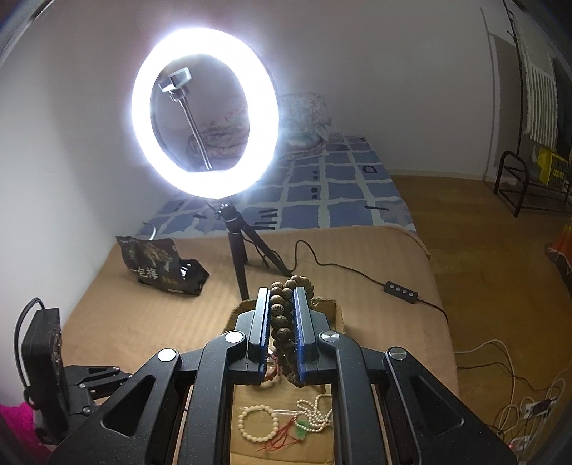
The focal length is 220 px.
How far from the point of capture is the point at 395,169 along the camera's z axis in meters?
1.437

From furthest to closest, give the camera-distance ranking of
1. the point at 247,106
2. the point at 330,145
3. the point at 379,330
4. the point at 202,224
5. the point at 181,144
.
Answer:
the point at 330,145
the point at 181,144
the point at 202,224
the point at 379,330
the point at 247,106

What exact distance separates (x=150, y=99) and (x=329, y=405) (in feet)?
1.721

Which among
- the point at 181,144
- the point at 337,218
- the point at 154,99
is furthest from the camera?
the point at 181,144

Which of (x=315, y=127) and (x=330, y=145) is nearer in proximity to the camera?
(x=315, y=127)

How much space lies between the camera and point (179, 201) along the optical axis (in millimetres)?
938

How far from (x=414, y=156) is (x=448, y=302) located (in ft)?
3.782

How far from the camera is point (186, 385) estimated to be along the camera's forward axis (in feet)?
0.204

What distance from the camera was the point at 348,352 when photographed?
0.069 metres

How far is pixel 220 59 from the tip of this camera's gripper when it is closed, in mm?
252

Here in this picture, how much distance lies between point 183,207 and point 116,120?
49.9cm

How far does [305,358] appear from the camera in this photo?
0.073 metres

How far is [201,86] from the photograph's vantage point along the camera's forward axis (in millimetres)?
1128

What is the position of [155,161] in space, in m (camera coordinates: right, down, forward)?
(-0.217, -0.132, 0.319)

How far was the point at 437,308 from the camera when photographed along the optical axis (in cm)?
32.3

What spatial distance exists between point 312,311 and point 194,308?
15.83 inches

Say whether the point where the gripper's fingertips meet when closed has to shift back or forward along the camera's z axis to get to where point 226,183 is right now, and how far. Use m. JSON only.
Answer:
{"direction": "forward", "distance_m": 0.174}

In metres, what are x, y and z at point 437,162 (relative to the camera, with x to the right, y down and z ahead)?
(1.195, -0.578, 1.308)

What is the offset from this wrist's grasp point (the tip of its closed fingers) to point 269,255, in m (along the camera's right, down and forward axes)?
(-0.024, -0.001, 0.301)

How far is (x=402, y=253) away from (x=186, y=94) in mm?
513

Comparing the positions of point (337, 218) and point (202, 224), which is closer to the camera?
point (337, 218)

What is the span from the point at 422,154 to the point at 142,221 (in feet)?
5.913

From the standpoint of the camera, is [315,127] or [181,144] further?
[181,144]

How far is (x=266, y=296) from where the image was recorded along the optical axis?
0.385 feet

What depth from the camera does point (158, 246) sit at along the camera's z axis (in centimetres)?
40.5

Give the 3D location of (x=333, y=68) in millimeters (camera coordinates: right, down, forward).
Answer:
(328, -1075, 1063)

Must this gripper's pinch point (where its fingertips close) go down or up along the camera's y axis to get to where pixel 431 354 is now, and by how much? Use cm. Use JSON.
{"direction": "down", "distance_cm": 15.3}
